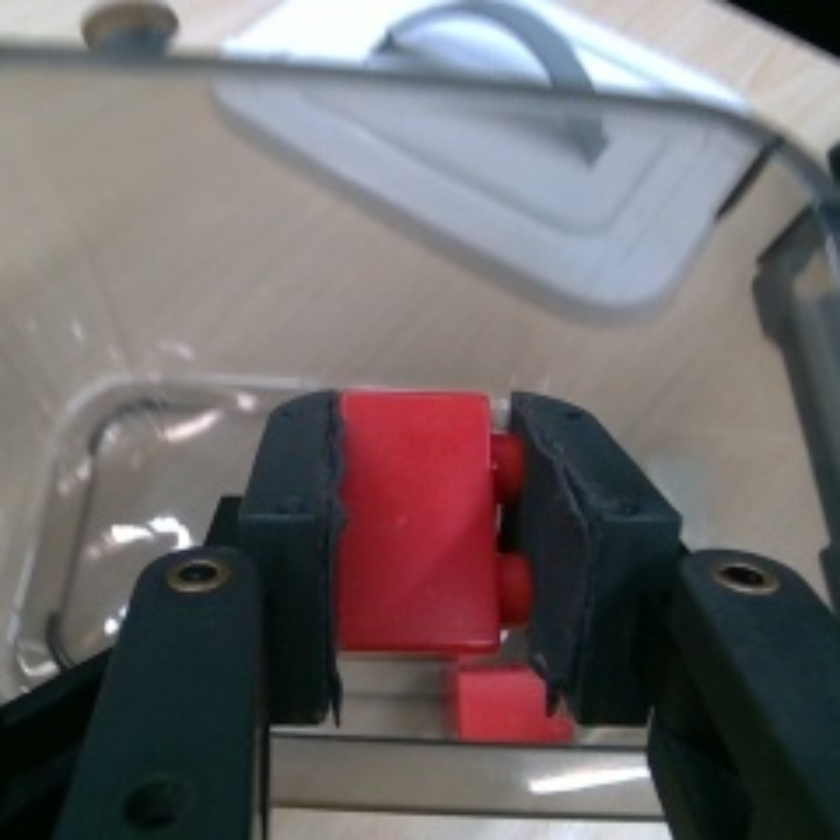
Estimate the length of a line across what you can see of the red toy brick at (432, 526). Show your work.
Actual size ≈ 3.5 cm
Edge pixels: (432, 393), (432, 652)
Apparent size = 652 − 393 = 259 px
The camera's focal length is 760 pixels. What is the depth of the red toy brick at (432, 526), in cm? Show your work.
Depth = focal length × actual size ÷ apparent size = 760 × 3.5 ÷ 259 = 10.3 cm
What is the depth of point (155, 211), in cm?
23.0
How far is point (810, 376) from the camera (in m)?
0.177
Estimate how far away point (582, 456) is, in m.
0.088
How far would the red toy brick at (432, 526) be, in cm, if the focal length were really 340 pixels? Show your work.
Depth = focal length × actual size ÷ apparent size = 340 × 3.5 ÷ 259 = 4.6 cm
